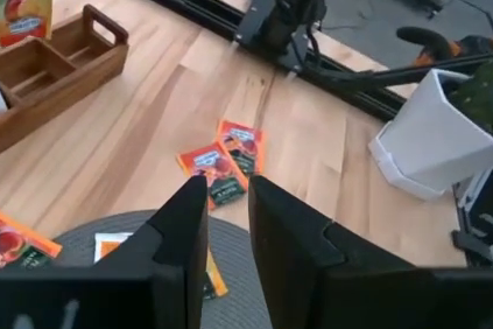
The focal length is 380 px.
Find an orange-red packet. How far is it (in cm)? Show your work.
Position in the image: (209, 162)
Opposite edges: (199, 149), (232, 201)
Size in the image = sqrt((232 - 199)^2 + (201 - 149)^2) = 62 px
Actual size ≈ 7.5 cm
Depth = focal length * actual size / size in the image = 380 * 7.5 / 62 = 46.0 cm
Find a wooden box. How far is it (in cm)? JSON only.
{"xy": [48, 72], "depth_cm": 45.2}
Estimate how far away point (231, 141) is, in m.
0.491
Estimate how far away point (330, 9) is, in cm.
289.2
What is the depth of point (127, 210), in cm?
38.8
